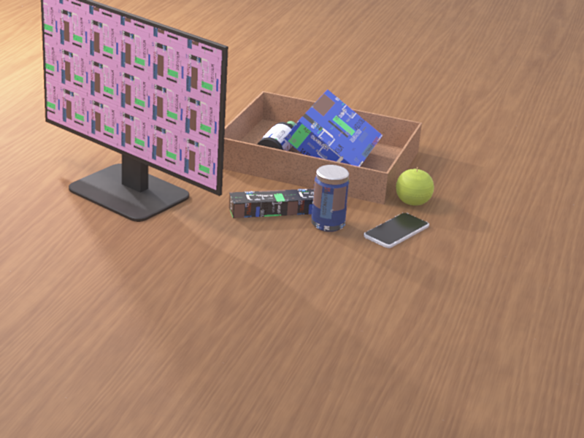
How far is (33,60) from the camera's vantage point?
3.104 m

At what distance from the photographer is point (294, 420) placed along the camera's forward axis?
183.3cm

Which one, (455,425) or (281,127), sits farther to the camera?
(281,127)

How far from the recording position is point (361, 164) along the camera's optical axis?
8.751 ft

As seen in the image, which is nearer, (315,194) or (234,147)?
(315,194)

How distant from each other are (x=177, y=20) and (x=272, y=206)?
1237 mm

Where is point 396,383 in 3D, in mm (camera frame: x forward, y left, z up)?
(1938, -174, -275)

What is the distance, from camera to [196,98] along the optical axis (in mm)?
2244

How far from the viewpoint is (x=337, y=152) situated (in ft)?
8.289

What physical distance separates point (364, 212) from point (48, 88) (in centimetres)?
73.3

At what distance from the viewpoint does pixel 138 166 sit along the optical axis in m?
2.432

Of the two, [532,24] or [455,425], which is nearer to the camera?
[455,425]

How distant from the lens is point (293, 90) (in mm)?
3040

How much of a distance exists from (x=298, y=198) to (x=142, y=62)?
1.406 feet

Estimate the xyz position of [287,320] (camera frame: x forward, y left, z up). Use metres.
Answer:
(2.085, 0.009, -0.182)

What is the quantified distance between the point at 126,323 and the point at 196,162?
411 mm

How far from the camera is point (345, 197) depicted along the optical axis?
2355 millimetres
